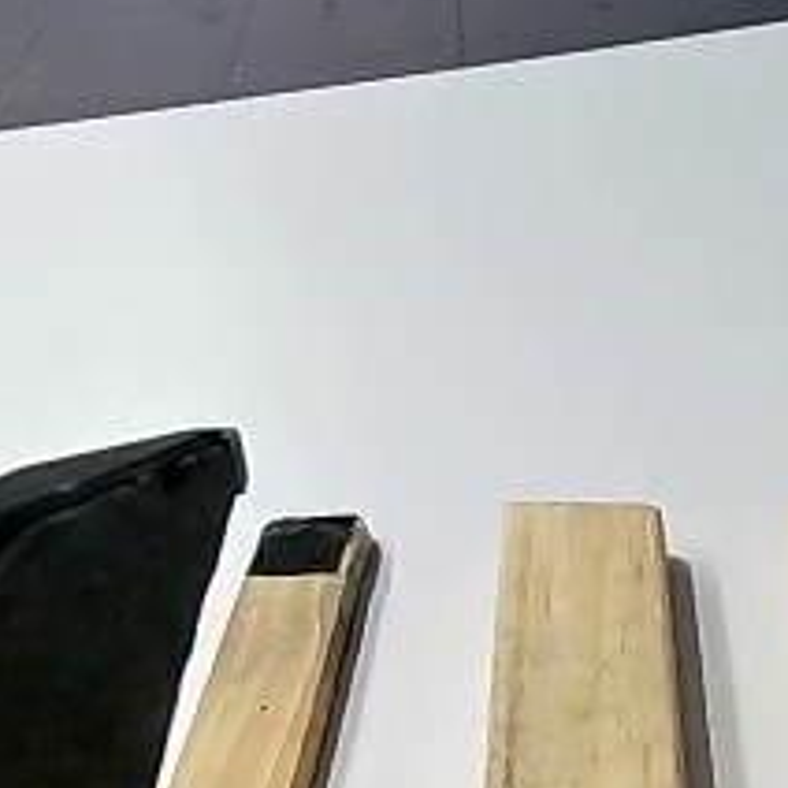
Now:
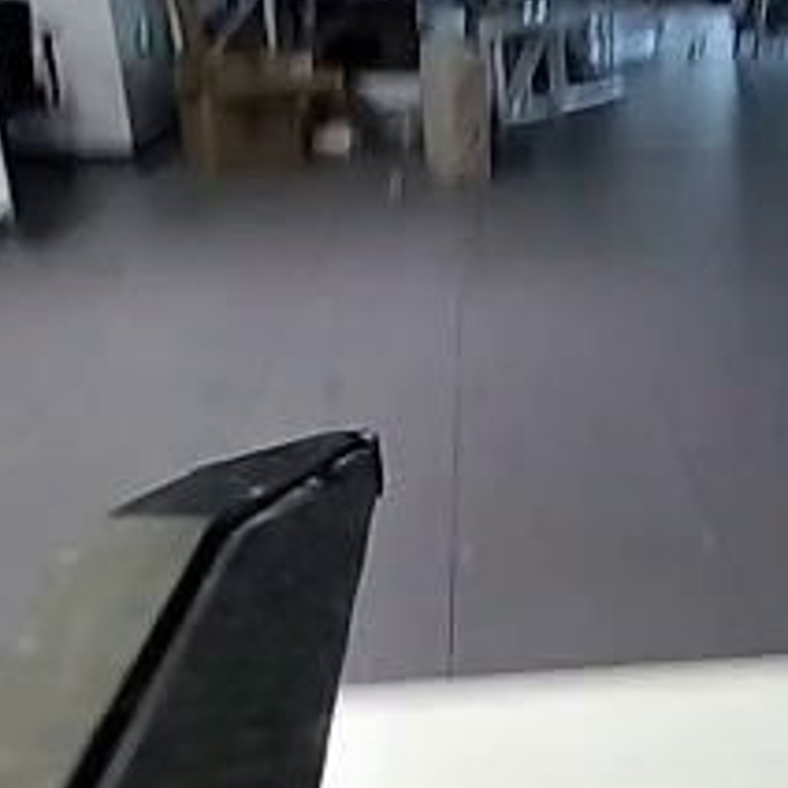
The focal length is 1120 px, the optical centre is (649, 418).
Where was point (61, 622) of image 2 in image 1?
on the gripper
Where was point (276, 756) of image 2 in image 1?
on the gripper
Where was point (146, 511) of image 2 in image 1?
on the gripper
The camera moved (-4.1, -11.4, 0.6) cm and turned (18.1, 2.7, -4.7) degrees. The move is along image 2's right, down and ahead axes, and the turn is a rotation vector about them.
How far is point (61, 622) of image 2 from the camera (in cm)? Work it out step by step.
Same point in image 1: it moves with the camera, so can't triangulate
Estimated depth ≈ 6.7 cm
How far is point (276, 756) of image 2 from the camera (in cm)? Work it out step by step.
Same point in image 1: it moves with the camera, so can't triangulate
Estimated depth ≈ 7.6 cm
